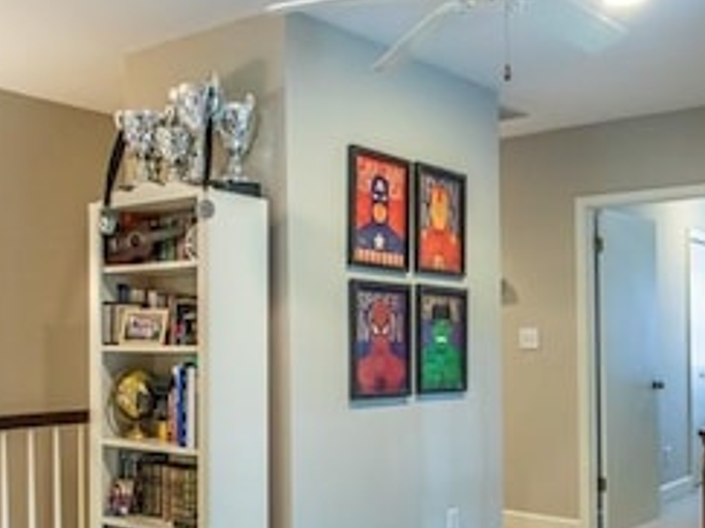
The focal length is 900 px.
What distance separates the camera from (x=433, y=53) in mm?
3983

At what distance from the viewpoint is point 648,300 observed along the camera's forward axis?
19.0 feet

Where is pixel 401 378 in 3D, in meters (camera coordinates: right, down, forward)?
(0.22, 0.50, 3.84)

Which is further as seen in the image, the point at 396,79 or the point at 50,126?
the point at 50,126

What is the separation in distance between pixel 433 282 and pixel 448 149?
0.65m

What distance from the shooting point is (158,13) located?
3.47m

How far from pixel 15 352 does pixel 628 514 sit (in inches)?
144

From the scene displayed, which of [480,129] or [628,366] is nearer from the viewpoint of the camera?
[480,129]

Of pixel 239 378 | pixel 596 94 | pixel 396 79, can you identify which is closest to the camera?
pixel 239 378

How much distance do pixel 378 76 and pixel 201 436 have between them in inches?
66.7

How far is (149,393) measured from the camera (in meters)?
3.56

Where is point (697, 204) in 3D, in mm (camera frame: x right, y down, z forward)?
(2591, -441, 6663)

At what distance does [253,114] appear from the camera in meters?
3.47

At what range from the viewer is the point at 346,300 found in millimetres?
3639

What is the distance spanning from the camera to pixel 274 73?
136 inches

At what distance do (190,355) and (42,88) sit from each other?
1.84 metres

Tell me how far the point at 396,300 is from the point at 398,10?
119 cm

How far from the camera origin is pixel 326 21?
3.57 m

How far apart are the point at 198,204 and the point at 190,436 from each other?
845 mm

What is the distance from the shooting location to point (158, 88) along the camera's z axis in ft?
12.7

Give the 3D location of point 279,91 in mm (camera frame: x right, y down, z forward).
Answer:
(-274, -657, 3454)

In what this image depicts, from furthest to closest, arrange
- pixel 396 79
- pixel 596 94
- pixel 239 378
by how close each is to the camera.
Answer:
1. pixel 596 94
2. pixel 396 79
3. pixel 239 378

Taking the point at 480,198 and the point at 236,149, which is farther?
the point at 480,198
